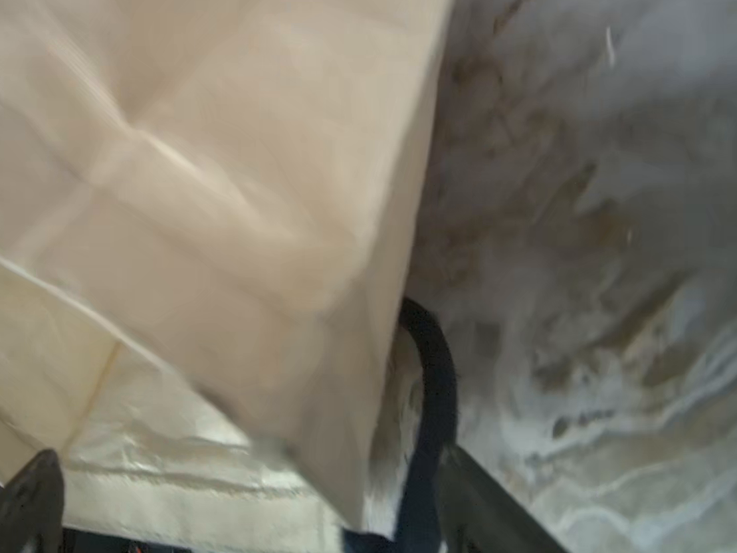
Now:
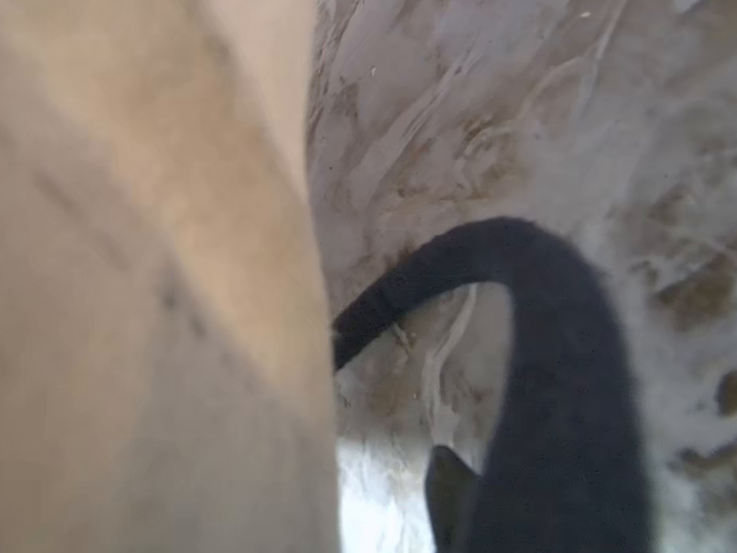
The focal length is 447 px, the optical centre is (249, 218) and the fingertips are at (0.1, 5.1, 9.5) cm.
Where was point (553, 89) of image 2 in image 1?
[504, 232]
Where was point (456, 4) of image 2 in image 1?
[456, 152]
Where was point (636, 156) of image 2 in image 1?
[540, 289]
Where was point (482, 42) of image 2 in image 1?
[469, 185]
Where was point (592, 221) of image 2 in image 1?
[512, 319]
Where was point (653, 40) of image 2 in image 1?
[560, 225]
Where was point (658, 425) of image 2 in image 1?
[522, 439]
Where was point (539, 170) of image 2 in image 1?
[488, 279]
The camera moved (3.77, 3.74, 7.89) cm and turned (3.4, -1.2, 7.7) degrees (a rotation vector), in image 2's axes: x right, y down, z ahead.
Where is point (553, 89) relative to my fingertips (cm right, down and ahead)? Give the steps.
Match in image 1: (504, 232)
Lens distortion: small
Without the rotation = (504, 232) rotated by (-3.4, 1.2, -7.7) degrees = (518, 223)
Shift in y = 223 − 89 = 134 px
Pixels from centre = 223 − 218 = 5 px
Depth = (focal length × move down − pixels from centre × move ahead) / shift = (447 × 3.74 − 5 × 7.89) / 134 = (1671.78 − 39.45) / 134 = 1632.33 / 134 = 12.2 cm
Right of the camera ≈ 8.3 cm
Down from the camera ≈ -3.3 cm
From the fingertips = (right, down, depth) − fingertips = (8.3, -3.3, 12.2) − (0.1, 5.1, 9.5) = (8.2, -8.4, 2.7) cm
Would the fingertips close on that exact spot? no
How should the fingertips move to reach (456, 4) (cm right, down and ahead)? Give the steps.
Match in image 1: (456, 152)
Lens distortion: small
Without the rotation = (456, 152) rotated by (-3.4, 1.2, -7.7) degrees = (457, 151)
Shift in y = 151 − 4 = 147 px
Pixels from centre = 151 − 218 = -67 px
Depth = (focal length × move down − pixels from centre × move ahead) / shift = (447 × 3.74 − (-67) × 7.89) / 147 = (1671.78 − (-528.63)) / 147 = 2200.41 / 147 = 15.0 cm
Right of the camera ≈ 6.9 cm
Down from the camera ≈ -6.7 cm
From the fingertips = (right, down, depth) − fingertips = (6.9, -6.7, 15.0) − (0.1, 5.1, 9.5) = (6.8, -11.8, 5.5) cm
Would the fingertips close on that exact spot? no
